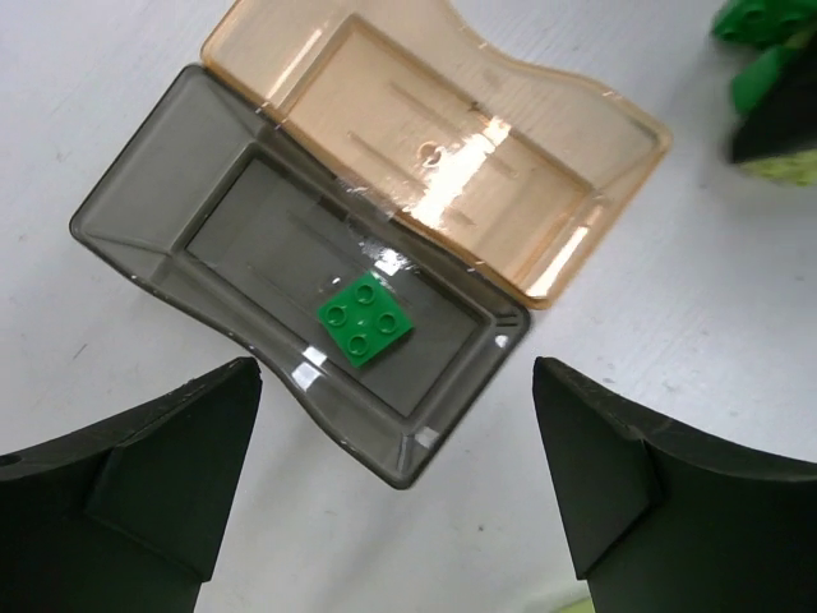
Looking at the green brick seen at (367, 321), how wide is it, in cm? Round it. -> 3 centimetres wide.
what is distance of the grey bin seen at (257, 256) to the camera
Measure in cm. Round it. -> The camera is 24 centimetres from the grey bin seen at (257, 256).
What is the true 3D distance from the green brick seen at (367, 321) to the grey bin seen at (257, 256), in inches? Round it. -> It's about 3 inches.
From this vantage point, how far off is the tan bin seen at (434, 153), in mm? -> That's 243 millimetres.
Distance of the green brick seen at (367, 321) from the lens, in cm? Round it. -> 22 centimetres or so.
